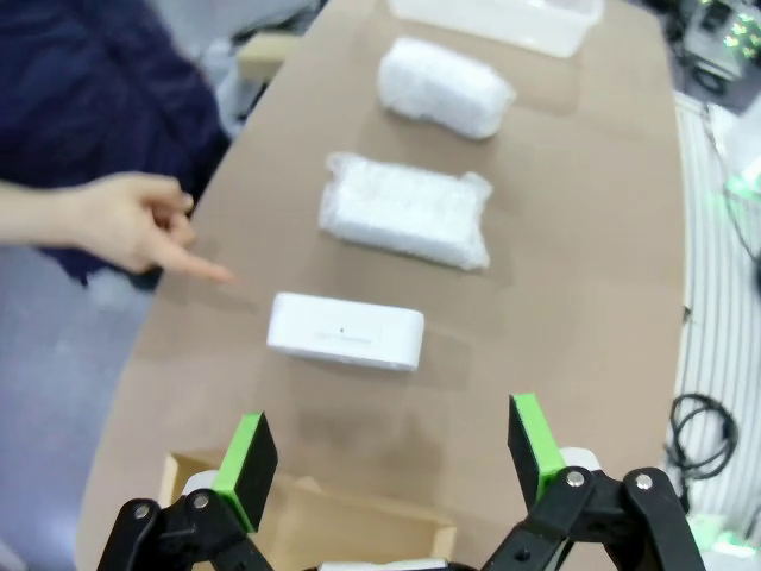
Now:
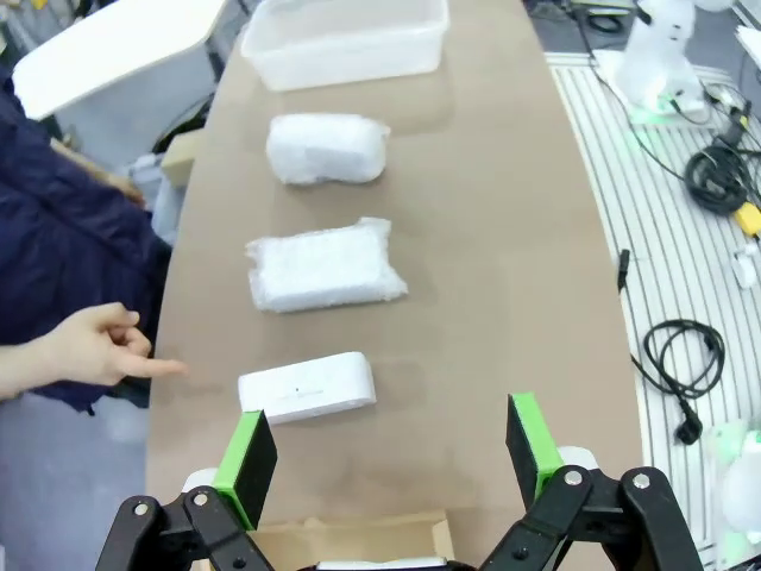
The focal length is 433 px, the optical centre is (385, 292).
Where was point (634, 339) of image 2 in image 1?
[664, 396]
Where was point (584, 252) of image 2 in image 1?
[662, 295]
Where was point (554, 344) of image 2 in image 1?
[608, 375]
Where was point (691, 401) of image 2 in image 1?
[690, 481]
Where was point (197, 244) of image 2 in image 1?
[269, 138]
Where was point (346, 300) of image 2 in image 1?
[419, 252]
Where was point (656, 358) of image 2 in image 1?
[677, 425]
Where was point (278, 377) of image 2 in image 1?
[325, 310]
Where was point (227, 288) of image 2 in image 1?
[288, 194]
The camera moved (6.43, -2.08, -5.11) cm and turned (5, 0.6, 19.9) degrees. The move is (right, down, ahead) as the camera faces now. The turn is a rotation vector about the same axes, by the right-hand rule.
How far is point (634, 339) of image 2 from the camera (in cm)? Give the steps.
Match in image 1: (664, 396)
Lens distortion: too large to triangulate
Depth by eye ≈ 57.9 cm
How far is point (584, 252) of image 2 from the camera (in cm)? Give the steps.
Match in image 1: (662, 295)
Lens distortion: too large to triangulate
Depth by eye ≈ 50.0 cm
